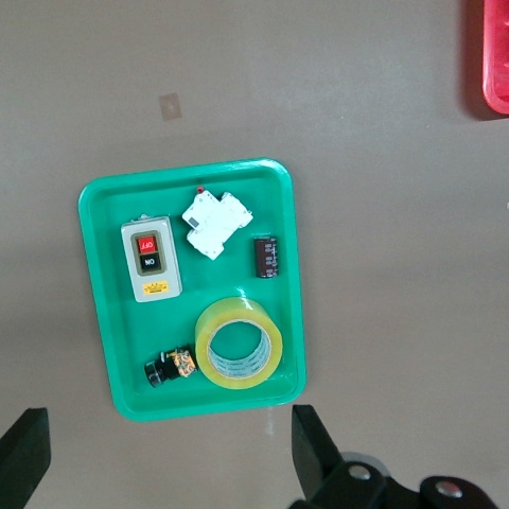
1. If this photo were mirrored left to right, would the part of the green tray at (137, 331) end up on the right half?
Yes
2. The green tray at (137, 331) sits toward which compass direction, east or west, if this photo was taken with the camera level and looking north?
West
